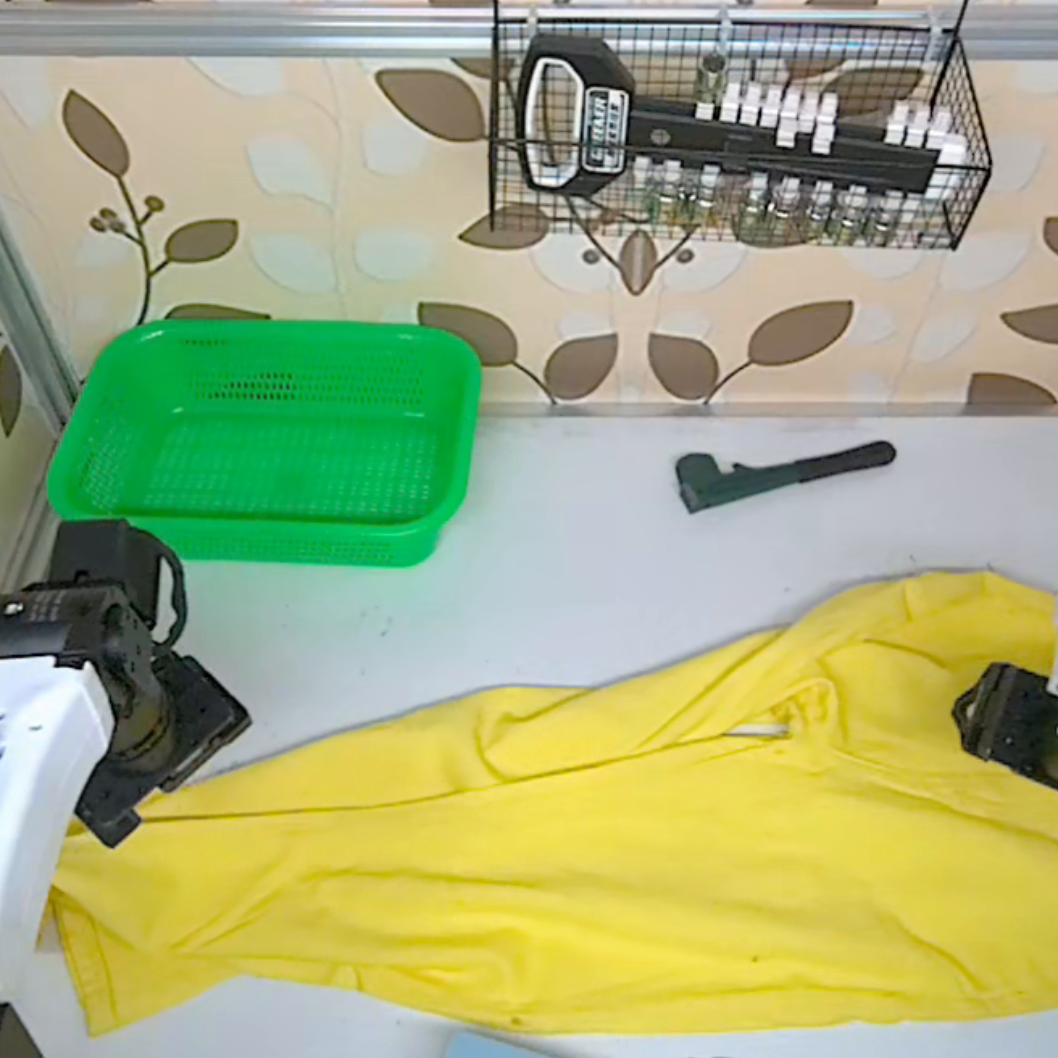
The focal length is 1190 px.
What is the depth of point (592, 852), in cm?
93.0
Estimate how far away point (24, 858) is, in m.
0.487
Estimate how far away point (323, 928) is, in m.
0.884
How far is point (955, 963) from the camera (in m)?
0.865
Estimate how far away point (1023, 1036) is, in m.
0.854
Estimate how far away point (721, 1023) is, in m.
0.838
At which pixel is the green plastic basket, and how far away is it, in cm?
(208, 442), 120.5 cm
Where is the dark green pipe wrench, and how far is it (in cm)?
(702, 483), 115.6 cm
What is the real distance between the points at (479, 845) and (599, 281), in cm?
54.1
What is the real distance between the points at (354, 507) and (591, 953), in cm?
48.7
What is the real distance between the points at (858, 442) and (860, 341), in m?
0.103
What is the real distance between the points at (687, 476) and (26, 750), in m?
0.762
